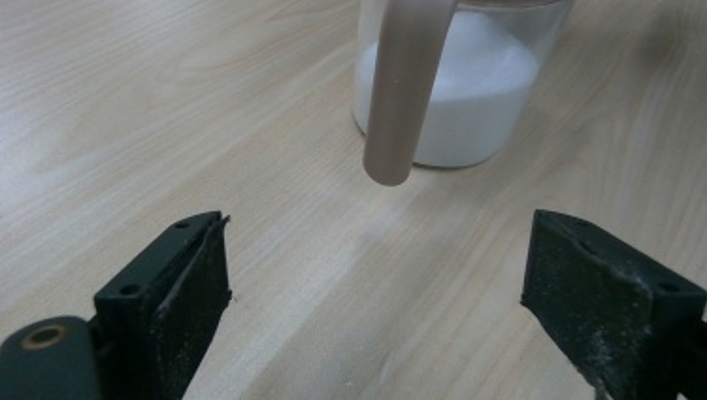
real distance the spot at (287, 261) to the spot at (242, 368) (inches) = 1.6
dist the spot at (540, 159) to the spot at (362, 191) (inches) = 3.5
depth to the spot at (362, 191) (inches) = 6.9
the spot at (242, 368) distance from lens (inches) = 5.1
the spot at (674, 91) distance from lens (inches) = 9.3
